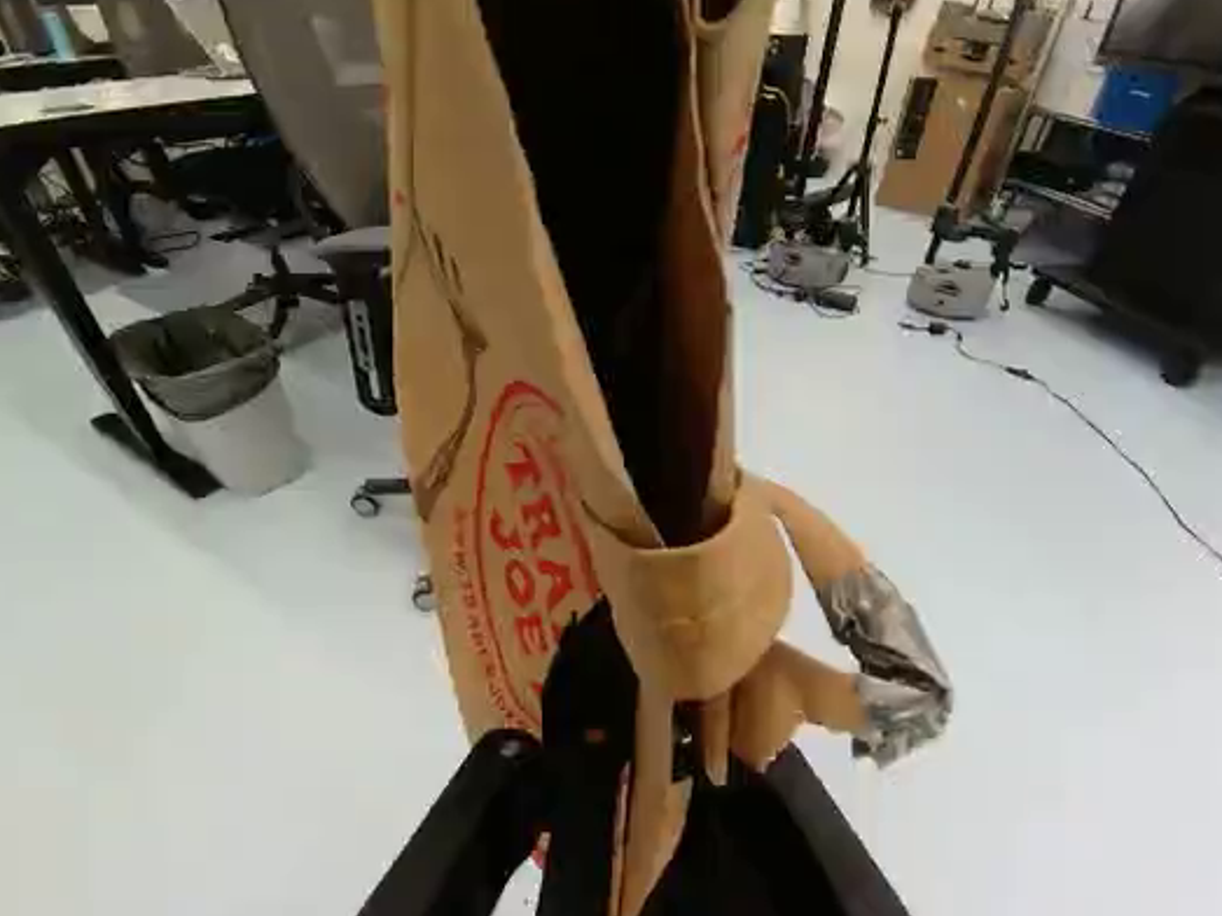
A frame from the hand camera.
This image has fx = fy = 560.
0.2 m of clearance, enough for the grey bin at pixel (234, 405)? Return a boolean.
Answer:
false
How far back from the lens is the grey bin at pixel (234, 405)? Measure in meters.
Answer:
1.27
